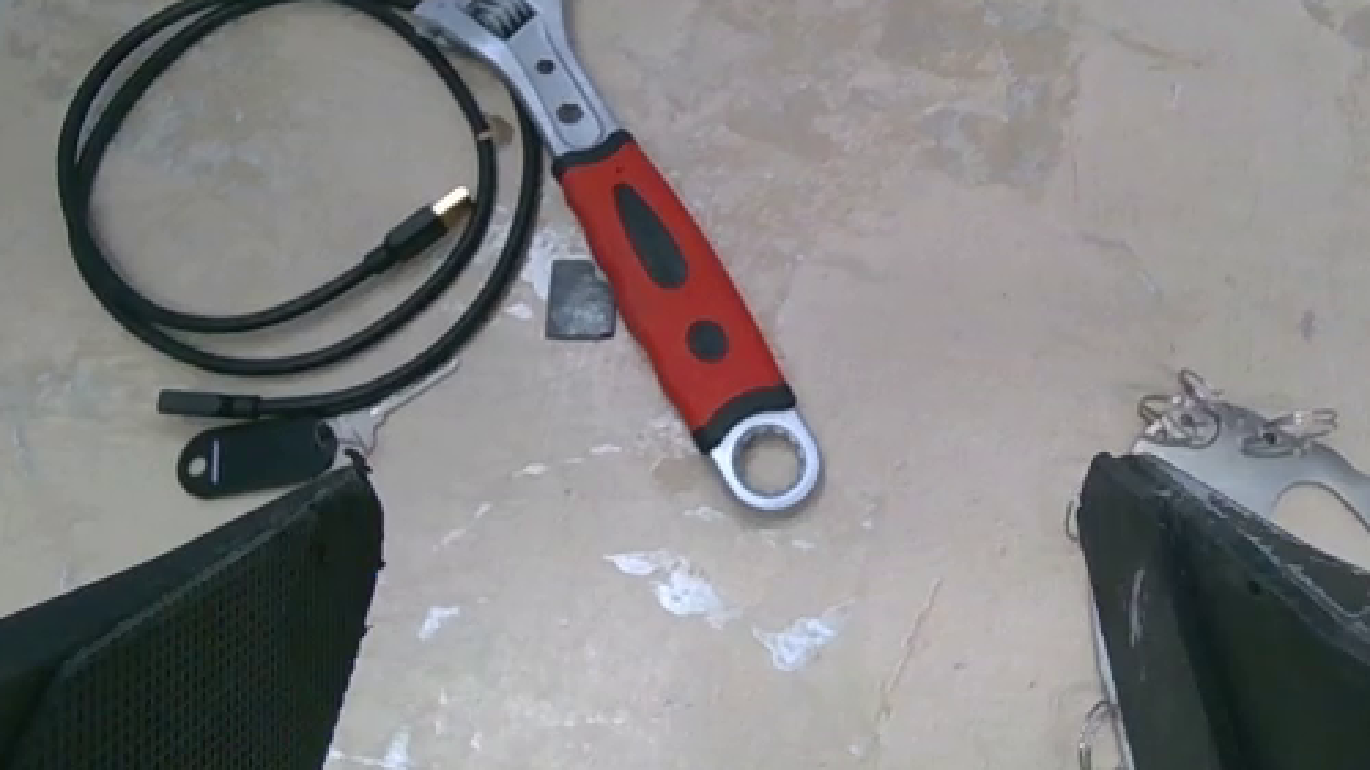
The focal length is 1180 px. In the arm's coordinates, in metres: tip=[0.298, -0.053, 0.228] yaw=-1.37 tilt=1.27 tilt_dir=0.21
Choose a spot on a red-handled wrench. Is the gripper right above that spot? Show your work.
Red-handled wrench: at (500, 9)
Where the gripper would land: (777, 671)
Offset right in the image ≈ -0.100 m
Offset up in the image ≈ 0.215 m
Image right, in the arm's axes = (cos(yaw), sin(yaw)) = (cos(-1.37), sin(-1.37)) = (0.199, -0.980)
Image up, in the arm's axes = (-sin(yaw), cos(yaw)) = (0.980, 0.199)
Move = offset right × image right + offset up × image up = -0.100 × (0.199, -0.980) + 0.215 × (0.980, 0.199) = (0.191, 0.141) m
Goal = tip + move = (0.298, -0.053) + (0.191, 0.141) = (0.489, 0.088) m
Distance to move = √(0.191² + 0.141²) = 0.237 m
Lined up (within 0.02 m)? 0.237 ≥ 0.02, so no
